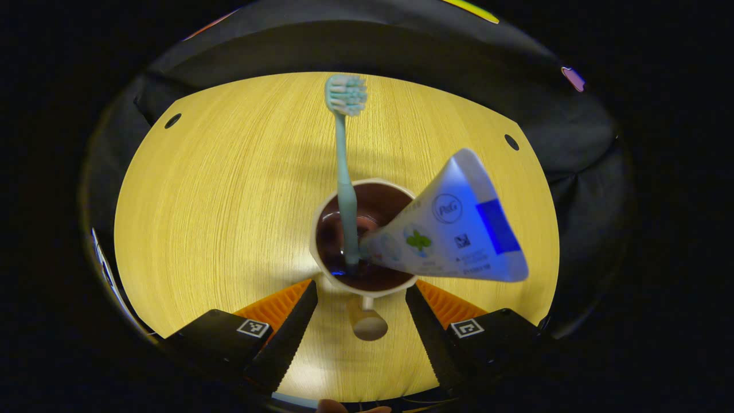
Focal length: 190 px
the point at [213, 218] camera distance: 18 cm
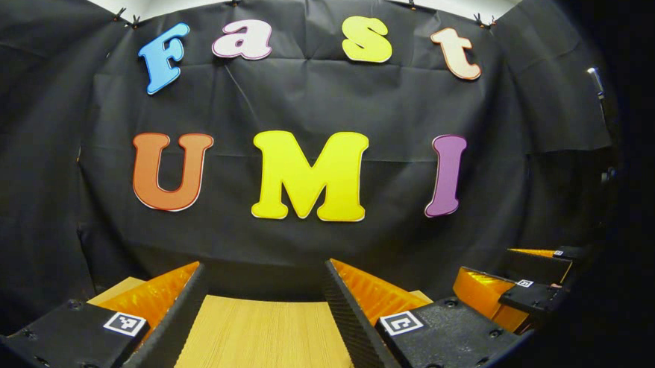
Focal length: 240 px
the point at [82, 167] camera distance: 33 cm
